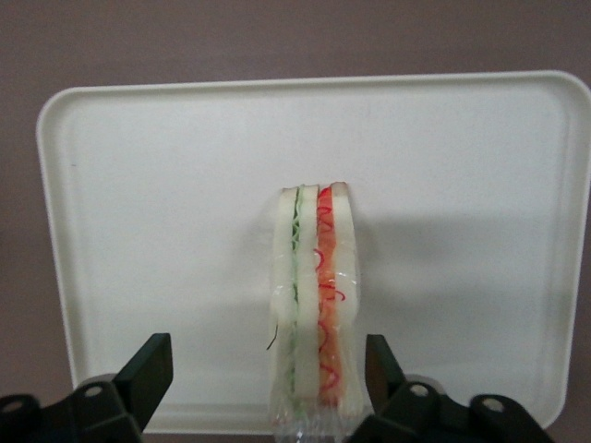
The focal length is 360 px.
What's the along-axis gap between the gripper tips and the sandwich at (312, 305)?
Around 3.7 centimetres
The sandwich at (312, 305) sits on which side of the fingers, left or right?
Right
